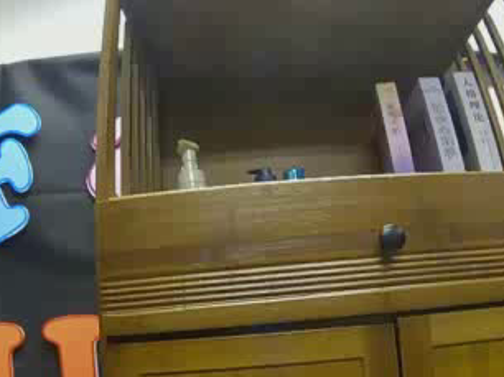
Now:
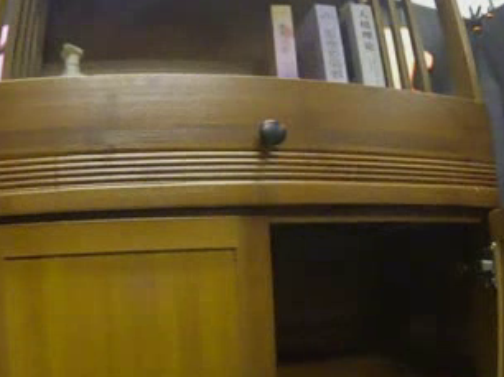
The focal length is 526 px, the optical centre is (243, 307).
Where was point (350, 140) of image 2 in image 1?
[468, 235]
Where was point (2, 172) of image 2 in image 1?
[133, 291]
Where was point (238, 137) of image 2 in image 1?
[358, 244]
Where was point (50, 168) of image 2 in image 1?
[178, 287]
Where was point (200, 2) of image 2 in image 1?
[307, 85]
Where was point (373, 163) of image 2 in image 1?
[494, 257]
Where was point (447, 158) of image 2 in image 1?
out of view
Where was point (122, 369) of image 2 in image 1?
out of view
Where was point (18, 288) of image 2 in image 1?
out of view
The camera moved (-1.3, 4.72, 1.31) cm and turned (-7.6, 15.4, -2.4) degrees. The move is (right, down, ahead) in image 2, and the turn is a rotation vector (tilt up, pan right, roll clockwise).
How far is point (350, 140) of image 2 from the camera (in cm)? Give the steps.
Match in image 1: (468, 235)
Lens distortion: too large to triangulate
Estimated depth ≈ 47.9 cm
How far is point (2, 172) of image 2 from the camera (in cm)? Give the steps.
Match in image 1: (133, 291)
Lens distortion: too large to triangulate
Estimated depth ≈ 40.0 cm
